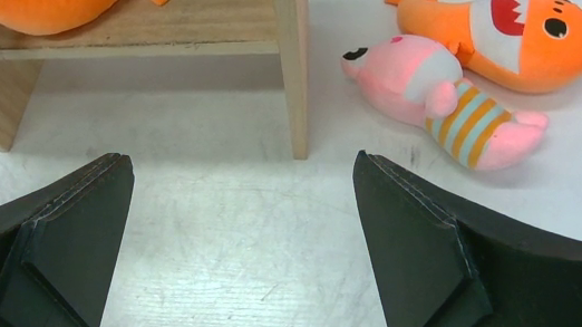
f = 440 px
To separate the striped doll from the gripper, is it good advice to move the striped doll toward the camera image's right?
Yes.
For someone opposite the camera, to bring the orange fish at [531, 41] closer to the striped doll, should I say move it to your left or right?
Right.
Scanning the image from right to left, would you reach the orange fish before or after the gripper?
Before.
